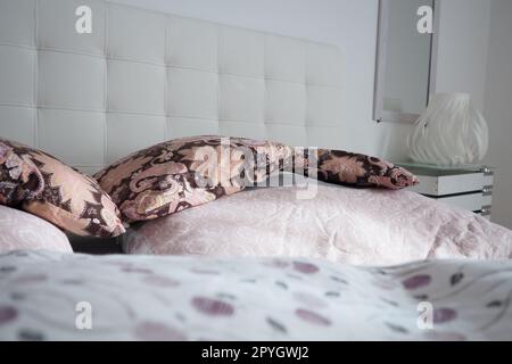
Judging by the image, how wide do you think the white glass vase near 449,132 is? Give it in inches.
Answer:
Roughly 9.6 in.
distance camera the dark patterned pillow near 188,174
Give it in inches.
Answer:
Roughly 59.0 in.
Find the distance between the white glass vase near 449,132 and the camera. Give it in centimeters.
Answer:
Roughly 233.9 cm.
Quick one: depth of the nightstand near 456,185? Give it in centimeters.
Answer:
Roughly 217.1 cm.
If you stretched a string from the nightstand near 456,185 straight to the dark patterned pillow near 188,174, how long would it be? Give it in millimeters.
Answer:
Roughly 1005 mm.
